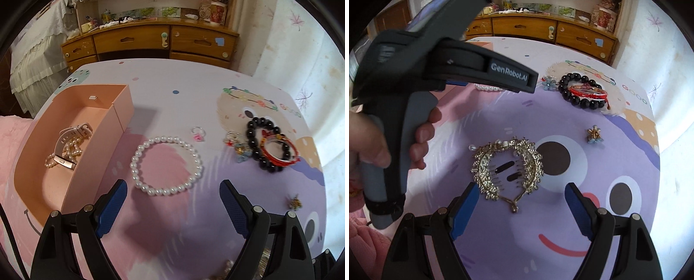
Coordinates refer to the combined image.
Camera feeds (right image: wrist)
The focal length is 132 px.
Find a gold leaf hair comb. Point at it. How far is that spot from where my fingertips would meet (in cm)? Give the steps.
Where the fingertips would meet: at (522, 184), depth ≈ 12.9 cm
Gold leaf hair comb: at (507, 168), depth ≈ 13.5 cm
Ahead = object depth - fingertip depth = 13.5 - 12.9 = 0.6 cm
Right of the fingertips ≈ -1.6 cm
Down from the fingertips ≈ -1.6 cm
Straight-line distance = sqrt(ahead^2 + right^2 + down^2) = sqrt(0.6^2 + (-1.6)^2 + (-1.6)^2) = 2.3 cm
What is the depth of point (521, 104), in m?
0.18
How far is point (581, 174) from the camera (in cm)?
13.1
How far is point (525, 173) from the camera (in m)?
0.13
